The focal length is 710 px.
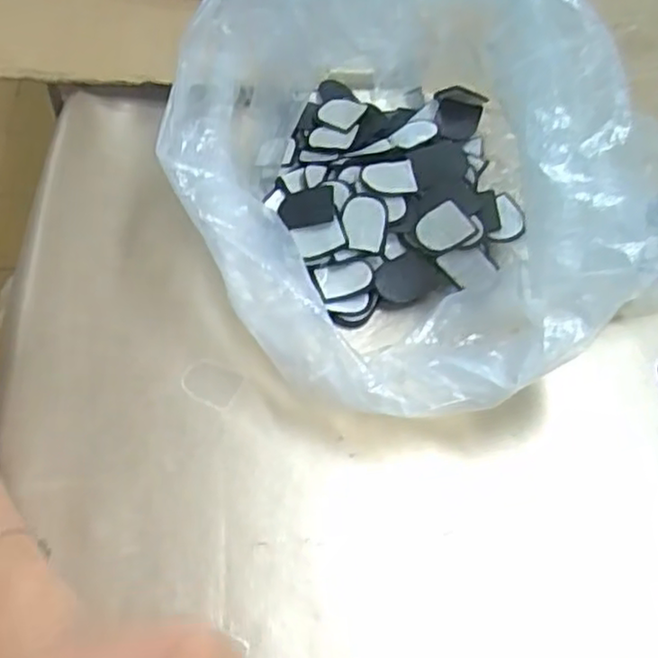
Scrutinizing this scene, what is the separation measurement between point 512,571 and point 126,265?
25.7 centimetres

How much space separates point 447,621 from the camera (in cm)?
29.0

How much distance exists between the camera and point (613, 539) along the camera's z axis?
1.039ft

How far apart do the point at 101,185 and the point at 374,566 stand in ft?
0.936

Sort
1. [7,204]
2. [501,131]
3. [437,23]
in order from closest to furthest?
[437,23] < [501,131] < [7,204]

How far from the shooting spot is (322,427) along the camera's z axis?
1.127ft

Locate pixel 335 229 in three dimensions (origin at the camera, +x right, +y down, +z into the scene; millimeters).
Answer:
(4, -56, 396)

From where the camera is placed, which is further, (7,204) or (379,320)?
(7,204)

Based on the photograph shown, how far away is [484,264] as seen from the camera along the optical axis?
15.63 inches

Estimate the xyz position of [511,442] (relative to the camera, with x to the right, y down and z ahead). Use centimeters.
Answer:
(8.9, 5.5, 34.2)

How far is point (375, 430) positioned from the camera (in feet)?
1.132

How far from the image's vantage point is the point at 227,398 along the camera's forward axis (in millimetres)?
350

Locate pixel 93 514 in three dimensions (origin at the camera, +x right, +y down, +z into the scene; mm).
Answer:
(-104, 82, 311)

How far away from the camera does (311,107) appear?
1.558 ft

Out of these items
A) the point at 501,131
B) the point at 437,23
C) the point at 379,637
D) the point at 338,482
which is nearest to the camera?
the point at 379,637

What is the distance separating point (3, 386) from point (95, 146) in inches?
7.44

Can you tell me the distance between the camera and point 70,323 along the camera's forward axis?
375 millimetres

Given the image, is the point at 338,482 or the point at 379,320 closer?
the point at 338,482

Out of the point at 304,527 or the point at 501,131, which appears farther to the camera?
the point at 501,131

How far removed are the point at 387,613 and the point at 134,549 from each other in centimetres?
11.1

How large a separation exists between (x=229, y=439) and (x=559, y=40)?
0.775 feet

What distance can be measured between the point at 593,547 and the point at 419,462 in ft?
0.282

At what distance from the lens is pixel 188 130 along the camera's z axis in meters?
0.390
